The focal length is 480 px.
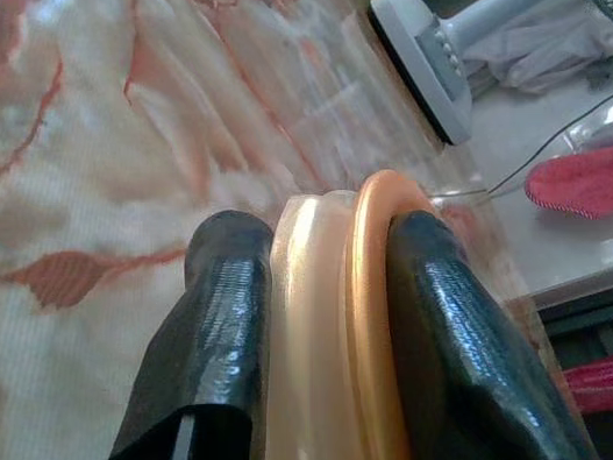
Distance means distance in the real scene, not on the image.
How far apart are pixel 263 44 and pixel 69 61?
156 mm

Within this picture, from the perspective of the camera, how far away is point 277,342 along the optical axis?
0.07m

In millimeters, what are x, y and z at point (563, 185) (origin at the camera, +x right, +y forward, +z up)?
(445, 831, 77)

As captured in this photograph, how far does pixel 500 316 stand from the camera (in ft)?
0.22

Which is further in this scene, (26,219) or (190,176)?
(190,176)

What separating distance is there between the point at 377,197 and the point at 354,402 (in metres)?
0.04

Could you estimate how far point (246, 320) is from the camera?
0.06 m

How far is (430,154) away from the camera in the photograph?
0.56 m

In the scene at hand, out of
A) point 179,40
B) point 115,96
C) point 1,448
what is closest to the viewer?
point 1,448

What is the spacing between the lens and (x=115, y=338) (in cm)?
12.5

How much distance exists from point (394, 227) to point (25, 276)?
8.9 cm

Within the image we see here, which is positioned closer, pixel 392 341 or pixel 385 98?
pixel 392 341

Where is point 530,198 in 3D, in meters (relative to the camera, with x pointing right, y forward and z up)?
(0.393, 0.839, 0.055)

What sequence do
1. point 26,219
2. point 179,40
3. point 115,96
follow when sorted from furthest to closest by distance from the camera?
point 179,40
point 115,96
point 26,219

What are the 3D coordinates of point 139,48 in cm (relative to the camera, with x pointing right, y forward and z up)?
(-6.7, 18.5, 7.3)

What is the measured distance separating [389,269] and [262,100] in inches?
7.58

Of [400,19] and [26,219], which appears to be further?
[400,19]

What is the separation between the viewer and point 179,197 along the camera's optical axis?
0.17 meters

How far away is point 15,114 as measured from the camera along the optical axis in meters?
0.13

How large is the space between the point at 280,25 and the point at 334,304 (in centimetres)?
29.1

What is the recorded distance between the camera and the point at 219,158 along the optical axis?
19.9cm

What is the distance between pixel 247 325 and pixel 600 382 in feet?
2.75

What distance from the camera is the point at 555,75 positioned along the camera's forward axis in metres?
0.92
